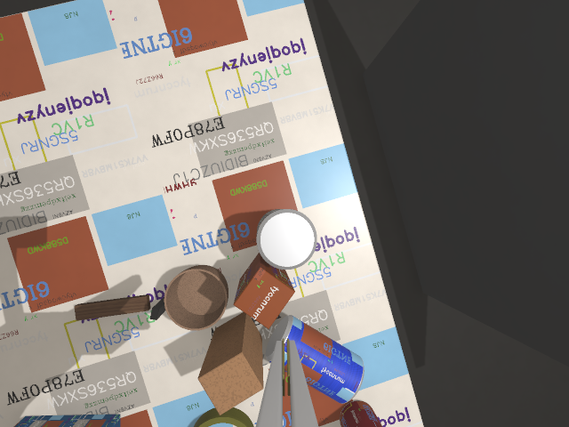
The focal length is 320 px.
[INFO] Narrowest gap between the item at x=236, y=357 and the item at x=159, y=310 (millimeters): 73 mm
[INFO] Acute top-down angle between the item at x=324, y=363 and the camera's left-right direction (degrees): 32°
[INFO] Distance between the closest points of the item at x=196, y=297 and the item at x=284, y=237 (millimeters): 64 mm
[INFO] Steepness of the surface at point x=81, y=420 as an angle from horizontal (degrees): 90°
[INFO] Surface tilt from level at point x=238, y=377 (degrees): 0°
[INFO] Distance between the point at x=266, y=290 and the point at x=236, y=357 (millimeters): 72 mm
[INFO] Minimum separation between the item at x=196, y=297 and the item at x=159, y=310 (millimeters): 8 mm
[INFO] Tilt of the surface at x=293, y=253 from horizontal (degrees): 0°
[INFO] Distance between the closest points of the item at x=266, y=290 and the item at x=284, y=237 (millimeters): 7 mm
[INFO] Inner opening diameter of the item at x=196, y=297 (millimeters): 74 mm
